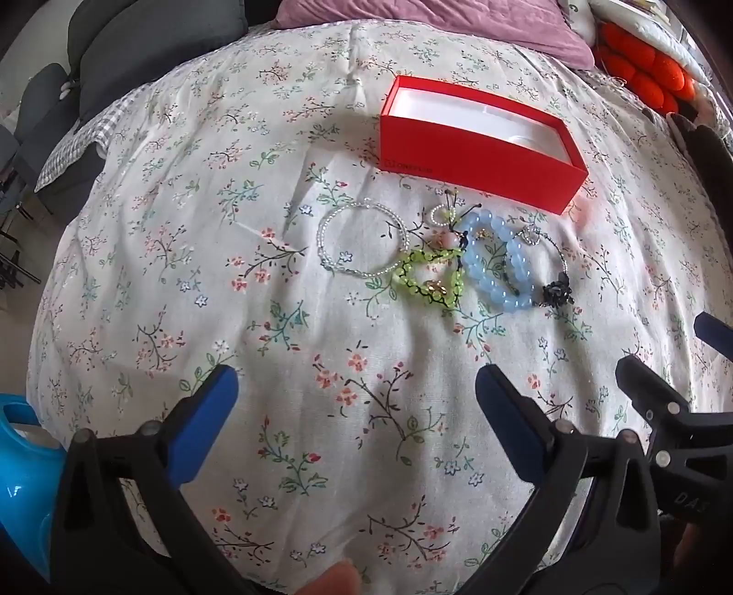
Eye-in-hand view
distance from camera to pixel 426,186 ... 21.8 centimetres
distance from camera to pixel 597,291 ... 16.6 centimetres
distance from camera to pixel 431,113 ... 21.2 centimetres
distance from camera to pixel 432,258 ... 18.4 centimetres
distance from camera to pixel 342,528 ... 11.7 centimetres
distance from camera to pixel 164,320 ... 17.5 centimetres
